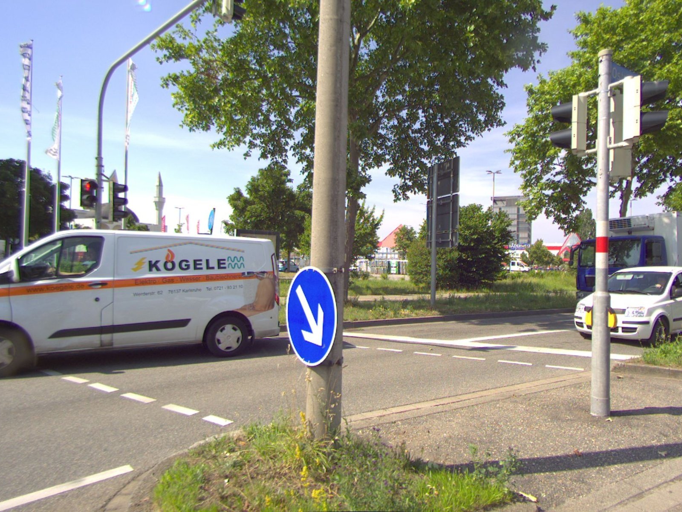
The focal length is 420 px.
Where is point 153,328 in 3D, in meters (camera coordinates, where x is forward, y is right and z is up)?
(6.40, -2.78, -1.04)

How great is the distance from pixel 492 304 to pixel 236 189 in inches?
752

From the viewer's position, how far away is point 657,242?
489 inches

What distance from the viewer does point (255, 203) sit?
84.3ft

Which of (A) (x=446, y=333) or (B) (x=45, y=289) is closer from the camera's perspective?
(B) (x=45, y=289)

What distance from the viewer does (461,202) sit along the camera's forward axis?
2604cm

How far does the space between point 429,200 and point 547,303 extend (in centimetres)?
544

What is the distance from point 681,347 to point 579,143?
3.49 meters

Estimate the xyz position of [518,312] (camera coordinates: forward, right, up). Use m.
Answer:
(13.15, 5.70, -1.72)

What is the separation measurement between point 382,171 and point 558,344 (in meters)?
11.5

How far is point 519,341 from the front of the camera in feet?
24.9

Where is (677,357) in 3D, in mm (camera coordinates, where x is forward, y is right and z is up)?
(5376, 4499, -1296)

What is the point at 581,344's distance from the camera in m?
7.19

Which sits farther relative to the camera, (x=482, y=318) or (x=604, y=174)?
(x=482, y=318)

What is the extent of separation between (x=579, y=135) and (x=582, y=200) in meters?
21.5

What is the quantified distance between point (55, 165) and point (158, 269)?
997 inches

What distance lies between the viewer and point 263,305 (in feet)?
23.4

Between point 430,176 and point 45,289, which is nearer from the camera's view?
point 45,289

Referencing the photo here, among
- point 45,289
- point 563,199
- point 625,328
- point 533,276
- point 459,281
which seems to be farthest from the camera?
point 533,276

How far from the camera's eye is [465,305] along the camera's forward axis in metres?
13.2

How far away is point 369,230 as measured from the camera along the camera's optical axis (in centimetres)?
2097

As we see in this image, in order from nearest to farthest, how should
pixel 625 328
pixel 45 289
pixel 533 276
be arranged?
pixel 45 289 < pixel 625 328 < pixel 533 276

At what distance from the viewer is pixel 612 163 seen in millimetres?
4125
